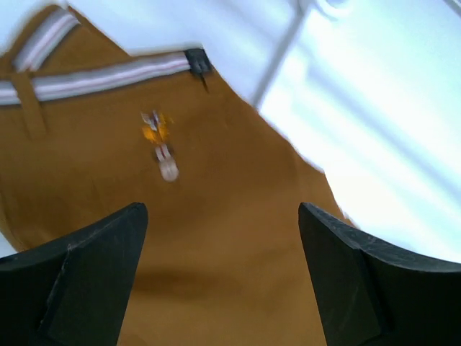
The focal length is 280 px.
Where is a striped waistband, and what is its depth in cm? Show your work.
Location: (61, 21)
Edge pixels: (17, 71), (69, 12)
Apparent span = sqrt((69 - 17)**2 + (71 - 12)**2) = 79 px
Actual span ~ 7.6 cm
Distance = focal length * actual span / apparent span = 280 * 7.6 / 79 = 26.9 cm
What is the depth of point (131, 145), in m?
0.27
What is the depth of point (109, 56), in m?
0.28
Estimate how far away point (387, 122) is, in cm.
34.8
